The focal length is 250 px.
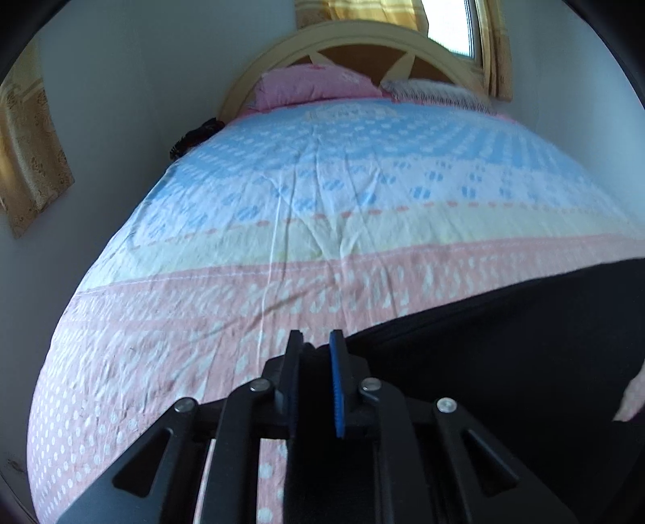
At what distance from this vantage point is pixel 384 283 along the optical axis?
18.8 centimetres

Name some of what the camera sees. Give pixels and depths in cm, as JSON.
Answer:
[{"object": "pink pillow", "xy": [315, 86], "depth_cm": 87.6}, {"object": "bed sheet", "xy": [322, 225], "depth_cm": 24.7}]

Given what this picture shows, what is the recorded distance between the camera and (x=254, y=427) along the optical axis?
0.059 m

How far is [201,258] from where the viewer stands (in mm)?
233

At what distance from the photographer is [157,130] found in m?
1.239

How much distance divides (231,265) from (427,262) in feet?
0.575

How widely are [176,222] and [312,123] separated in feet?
1.655

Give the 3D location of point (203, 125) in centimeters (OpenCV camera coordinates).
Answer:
(-70.7, -95.6, 124.4)

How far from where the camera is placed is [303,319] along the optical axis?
17.3cm

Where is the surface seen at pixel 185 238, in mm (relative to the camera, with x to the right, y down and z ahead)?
(-155, -44, 264)

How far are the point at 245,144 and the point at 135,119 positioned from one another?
123.2cm

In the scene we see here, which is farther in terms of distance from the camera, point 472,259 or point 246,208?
point 246,208

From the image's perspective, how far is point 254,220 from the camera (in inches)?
10.60

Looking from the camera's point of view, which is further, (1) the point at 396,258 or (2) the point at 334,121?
(2) the point at 334,121

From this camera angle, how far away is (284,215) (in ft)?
0.881

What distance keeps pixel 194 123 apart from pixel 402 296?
1.777 metres

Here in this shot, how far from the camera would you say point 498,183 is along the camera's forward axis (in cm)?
28.4

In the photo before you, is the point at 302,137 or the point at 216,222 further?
the point at 302,137
